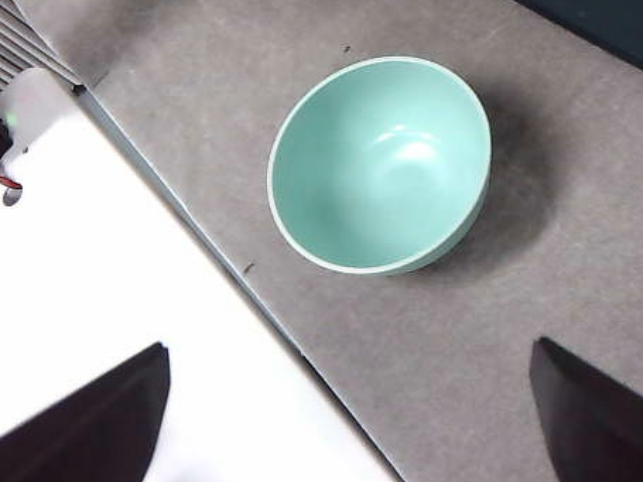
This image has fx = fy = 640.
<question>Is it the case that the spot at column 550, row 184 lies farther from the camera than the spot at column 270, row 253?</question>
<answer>no</answer>
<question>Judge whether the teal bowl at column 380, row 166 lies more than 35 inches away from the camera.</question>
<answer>no</answer>
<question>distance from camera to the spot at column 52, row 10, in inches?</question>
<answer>22.1 inches</answer>
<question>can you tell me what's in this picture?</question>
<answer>an empty teal bowl sits on a mottled grey surface next to a bright white area, with dark gripper fingers at the lower edges.</answer>
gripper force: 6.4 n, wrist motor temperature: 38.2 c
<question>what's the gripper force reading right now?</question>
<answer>6.4 n</answer>
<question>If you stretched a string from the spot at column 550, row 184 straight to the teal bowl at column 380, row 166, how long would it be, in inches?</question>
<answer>3.8 inches</answer>
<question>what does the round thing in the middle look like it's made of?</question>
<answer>probably smooth, glossy plastic</answer>
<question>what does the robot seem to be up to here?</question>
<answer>it looks like the gripper is open above a bowl, maybe about to pick it up.</answer>
